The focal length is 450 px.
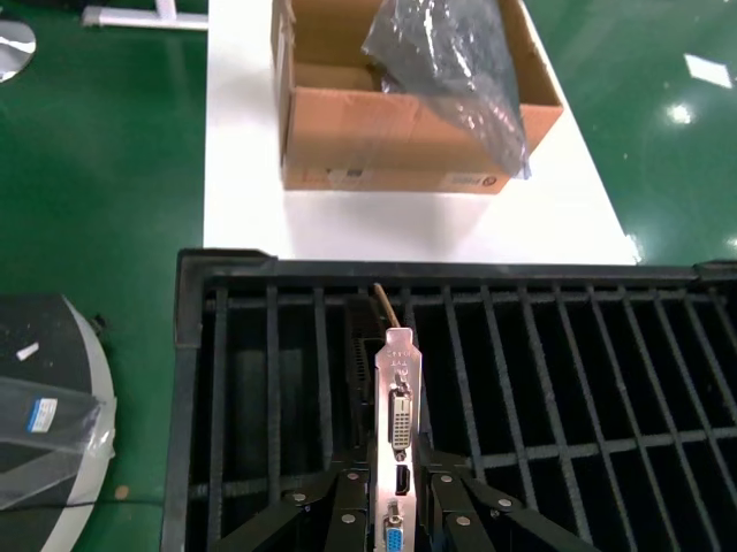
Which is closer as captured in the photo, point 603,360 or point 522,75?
point 603,360

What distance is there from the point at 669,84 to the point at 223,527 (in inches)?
106.42

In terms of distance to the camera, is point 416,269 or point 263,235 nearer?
point 416,269

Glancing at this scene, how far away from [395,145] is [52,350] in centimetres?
74.0

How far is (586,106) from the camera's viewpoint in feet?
6.486

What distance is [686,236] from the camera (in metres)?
1.757

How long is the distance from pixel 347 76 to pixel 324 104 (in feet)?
0.891

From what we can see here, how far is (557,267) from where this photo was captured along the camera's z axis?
16.84 inches

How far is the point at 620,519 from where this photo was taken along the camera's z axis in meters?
0.356

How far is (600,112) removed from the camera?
1976 millimetres

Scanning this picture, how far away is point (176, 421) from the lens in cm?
29.9

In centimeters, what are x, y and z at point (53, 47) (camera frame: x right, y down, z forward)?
(-103.0, -75.2, 144.7)

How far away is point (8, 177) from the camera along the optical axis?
3.977ft

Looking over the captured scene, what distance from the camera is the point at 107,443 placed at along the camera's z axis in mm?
818

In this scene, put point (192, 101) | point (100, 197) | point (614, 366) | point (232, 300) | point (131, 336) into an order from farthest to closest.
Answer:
point (192, 101) → point (100, 197) → point (131, 336) → point (614, 366) → point (232, 300)

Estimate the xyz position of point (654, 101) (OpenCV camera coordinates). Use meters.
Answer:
(1.338, -0.837, 2.104)

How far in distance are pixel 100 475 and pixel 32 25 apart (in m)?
1.492

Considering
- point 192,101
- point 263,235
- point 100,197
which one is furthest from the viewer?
point 192,101

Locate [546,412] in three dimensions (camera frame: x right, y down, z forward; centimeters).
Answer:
(15.0, 11.4, 38.4)

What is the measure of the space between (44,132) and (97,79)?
25.7 cm

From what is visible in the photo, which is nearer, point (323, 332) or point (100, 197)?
point (323, 332)

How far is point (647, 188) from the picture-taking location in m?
1.827

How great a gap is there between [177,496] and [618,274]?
421 mm
